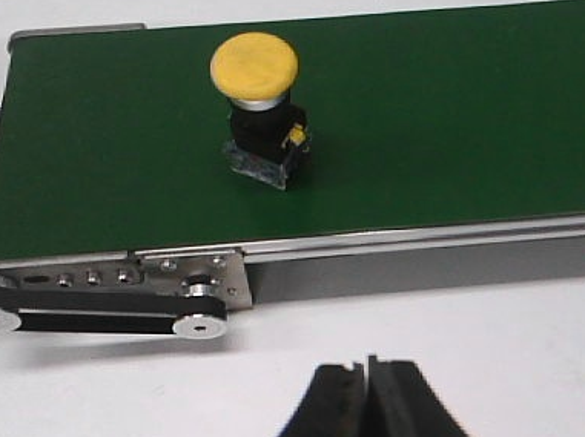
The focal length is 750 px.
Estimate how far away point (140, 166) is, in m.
0.392
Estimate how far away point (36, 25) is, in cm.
53.5
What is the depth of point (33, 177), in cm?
38.9
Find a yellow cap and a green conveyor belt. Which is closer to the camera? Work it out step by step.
Yellow cap: pixel (257, 66), depth ≈ 33.3 cm
Green conveyor belt: pixel (455, 117), depth ≈ 40.7 cm
Depths: 33.3 < 40.7
Closer: yellow cap
